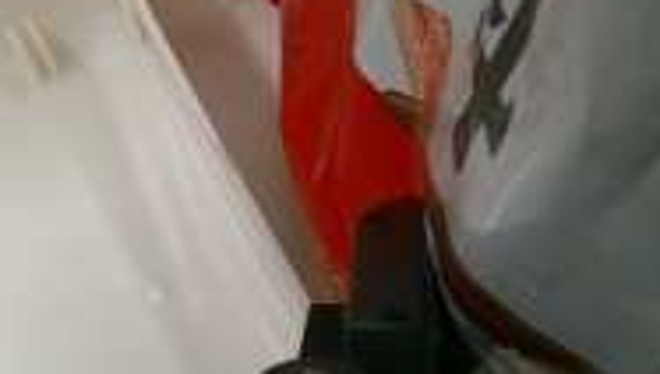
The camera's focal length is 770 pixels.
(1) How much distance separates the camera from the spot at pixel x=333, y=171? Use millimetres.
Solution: 123 mm.
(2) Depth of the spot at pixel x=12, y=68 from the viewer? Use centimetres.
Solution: 18 cm.
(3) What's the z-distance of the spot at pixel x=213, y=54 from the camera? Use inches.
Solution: 8 in.
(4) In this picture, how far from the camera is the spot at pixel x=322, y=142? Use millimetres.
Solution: 131 mm.
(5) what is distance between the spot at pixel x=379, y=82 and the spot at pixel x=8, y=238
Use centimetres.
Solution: 12 cm.
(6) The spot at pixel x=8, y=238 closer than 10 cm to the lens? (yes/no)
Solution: No.
